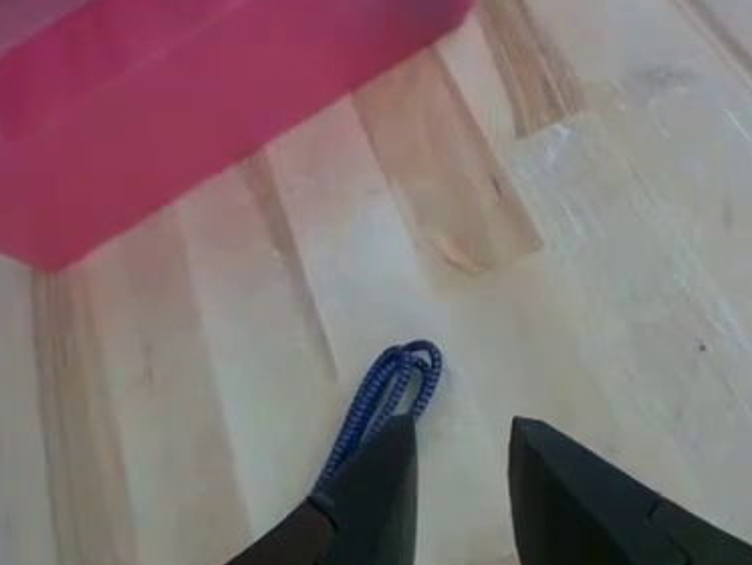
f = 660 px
Query: To center the gripper on the red bin near (37,73), go left or right?
Result: Left.
Query: Vertical offset of the red bin near (37,73) w.r.t. gripper axis, gripper frame. No need to be exact. Don't use digits.
Result: Up by seven centimetres.
Query: tcp to the red bin near (37,73) along the approach axis, how far
No need to be exact. Don't use digits.
Result: Twenty-nine centimetres.
